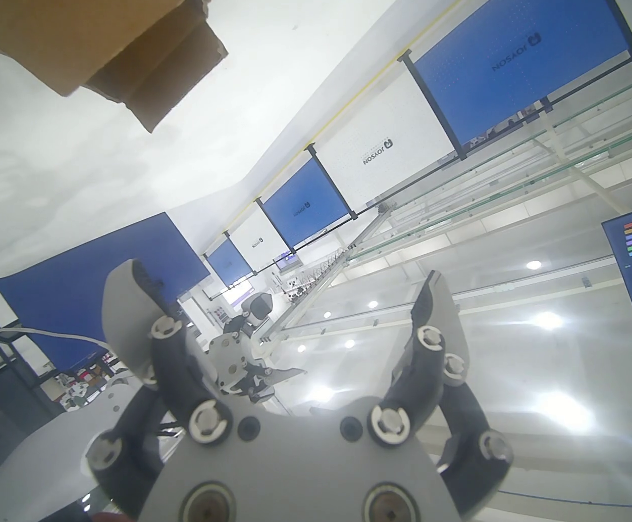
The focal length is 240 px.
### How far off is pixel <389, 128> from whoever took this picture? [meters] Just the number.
2.70

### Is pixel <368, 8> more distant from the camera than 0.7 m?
No.

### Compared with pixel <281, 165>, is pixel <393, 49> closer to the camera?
Yes.

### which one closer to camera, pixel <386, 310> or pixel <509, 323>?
pixel <509, 323>

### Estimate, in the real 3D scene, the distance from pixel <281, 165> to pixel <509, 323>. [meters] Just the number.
4.27

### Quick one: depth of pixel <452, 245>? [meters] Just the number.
5.08

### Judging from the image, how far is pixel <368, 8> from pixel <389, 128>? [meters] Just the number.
2.70

